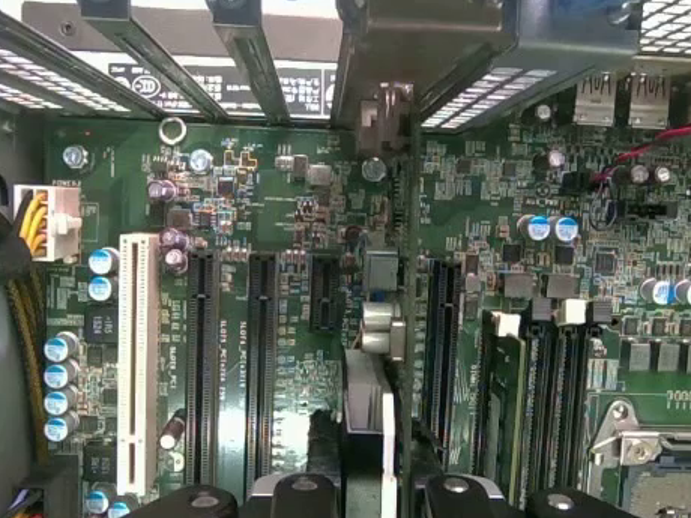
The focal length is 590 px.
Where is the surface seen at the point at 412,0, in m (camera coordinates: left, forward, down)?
(-0.010, 0.092, -0.040)

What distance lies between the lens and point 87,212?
7.80 inches

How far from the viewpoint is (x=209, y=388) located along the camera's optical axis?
0.670 ft

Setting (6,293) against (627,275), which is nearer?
(6,293)

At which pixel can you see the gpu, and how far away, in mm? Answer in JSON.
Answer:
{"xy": [370, 475], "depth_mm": 128}

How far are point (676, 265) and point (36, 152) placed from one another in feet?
0.741

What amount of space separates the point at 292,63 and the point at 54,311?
116 millimetres

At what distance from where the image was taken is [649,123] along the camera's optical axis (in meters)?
0.190

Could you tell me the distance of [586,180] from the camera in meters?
0.202

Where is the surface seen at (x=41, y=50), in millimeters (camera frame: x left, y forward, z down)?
(59, 112, -40)

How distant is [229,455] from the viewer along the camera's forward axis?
206 mm

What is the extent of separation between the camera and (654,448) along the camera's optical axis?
0.696 ft

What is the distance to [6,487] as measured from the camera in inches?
7.53

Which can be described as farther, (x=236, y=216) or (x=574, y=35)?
(x=236, y=216)

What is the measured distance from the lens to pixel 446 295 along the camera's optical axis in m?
0.203

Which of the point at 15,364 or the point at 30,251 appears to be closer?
the point at 30,251

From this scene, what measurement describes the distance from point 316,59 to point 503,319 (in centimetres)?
10.6

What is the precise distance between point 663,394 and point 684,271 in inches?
1.77

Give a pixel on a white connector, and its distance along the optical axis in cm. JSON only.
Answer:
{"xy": [135, 353], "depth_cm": 19.3}
